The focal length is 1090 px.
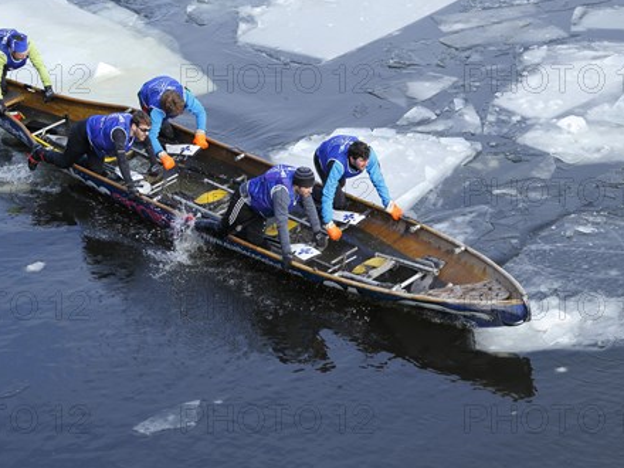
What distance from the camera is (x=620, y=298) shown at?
44.1ft

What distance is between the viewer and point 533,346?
510 inches

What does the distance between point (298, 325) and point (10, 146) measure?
7252mm

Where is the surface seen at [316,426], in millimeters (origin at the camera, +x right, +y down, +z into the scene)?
(55, 2130, 12130)

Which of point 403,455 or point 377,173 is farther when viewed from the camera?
point 377,173

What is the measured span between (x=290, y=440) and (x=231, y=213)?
3510mm

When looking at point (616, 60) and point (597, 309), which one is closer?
point (597, 309)

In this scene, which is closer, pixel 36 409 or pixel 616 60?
pixel 36 409

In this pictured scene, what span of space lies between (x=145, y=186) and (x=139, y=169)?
2.55 ft

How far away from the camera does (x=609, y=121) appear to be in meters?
17.4

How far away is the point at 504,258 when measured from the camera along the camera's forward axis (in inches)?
566

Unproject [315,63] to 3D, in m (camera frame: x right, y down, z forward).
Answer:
(0.07, -3.19, 20.41)

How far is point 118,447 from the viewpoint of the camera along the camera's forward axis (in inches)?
471

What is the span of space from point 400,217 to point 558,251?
2.15 m

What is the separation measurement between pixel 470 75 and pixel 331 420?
9.07 m

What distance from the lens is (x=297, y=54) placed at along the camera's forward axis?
20.7m

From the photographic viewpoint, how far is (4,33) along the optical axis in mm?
17696

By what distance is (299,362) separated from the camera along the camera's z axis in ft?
43.4

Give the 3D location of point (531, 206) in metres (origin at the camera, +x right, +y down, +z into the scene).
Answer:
(3.12, -0.39, 15.56)

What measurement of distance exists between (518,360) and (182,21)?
1254cm

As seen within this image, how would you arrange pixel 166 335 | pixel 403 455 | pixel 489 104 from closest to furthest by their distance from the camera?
pixel 403 455 < pixel 166 335 < pixel 489 104

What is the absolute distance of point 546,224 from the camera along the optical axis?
15.1 m

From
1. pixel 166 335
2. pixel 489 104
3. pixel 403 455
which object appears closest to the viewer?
pixel 403 455
